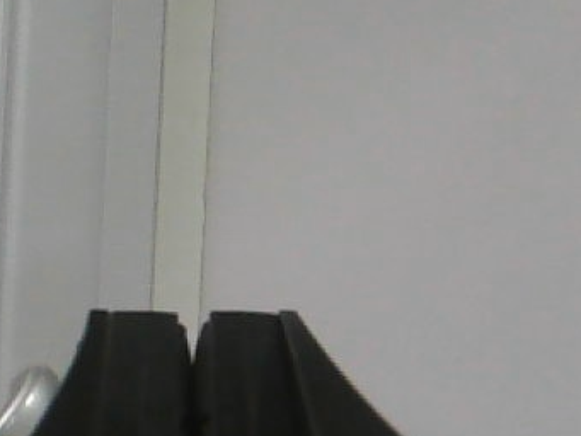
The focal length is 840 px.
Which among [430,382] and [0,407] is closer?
[0,407]

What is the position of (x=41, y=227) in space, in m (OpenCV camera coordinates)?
(-0.143, 0.006, 0.479)

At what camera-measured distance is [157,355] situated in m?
0.101

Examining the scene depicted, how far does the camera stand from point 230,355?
0.103 metres

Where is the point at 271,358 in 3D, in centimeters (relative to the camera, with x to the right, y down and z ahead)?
(-0.2, 1.7, 10.4)

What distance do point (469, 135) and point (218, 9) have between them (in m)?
0.181

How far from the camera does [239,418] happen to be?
94 millimetres

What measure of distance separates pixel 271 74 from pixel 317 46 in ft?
0.112

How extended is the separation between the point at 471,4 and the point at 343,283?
0.195 meters

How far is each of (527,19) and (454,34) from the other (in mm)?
49

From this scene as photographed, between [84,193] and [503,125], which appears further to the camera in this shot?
[503,125]

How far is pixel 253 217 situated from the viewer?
52.5 centimetres

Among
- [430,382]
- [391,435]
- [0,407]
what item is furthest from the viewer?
[430,382]

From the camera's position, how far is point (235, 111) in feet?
1.692

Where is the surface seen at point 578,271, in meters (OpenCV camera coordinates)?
(0.186, 0.034, 0.588)

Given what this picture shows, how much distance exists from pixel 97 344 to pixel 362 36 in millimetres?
454

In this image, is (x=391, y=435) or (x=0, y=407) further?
(x=0, y=407)

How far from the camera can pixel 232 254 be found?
20.32 inches

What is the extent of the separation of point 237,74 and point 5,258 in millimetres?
176

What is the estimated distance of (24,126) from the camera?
470mm

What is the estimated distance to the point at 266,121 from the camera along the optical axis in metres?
0.523

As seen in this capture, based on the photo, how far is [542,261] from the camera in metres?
0.582

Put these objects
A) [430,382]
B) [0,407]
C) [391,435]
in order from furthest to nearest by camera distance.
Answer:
[430,382] → [0,407] → [391,435]
